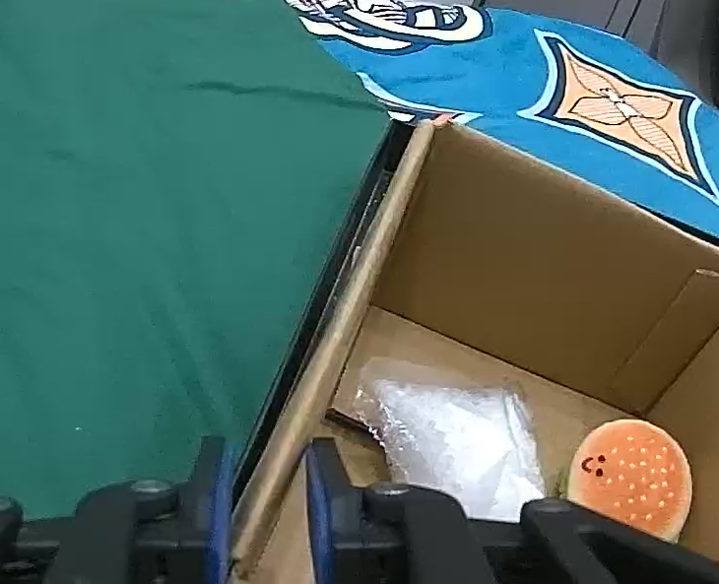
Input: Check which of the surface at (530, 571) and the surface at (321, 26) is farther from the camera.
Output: The surface at (321, 26).
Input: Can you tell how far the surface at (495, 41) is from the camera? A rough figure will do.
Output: Around 63 centimetres.
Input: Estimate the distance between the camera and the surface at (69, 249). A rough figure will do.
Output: Around 33 centimetres.
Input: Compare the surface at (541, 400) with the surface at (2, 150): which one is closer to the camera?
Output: The surface at (541, 400).
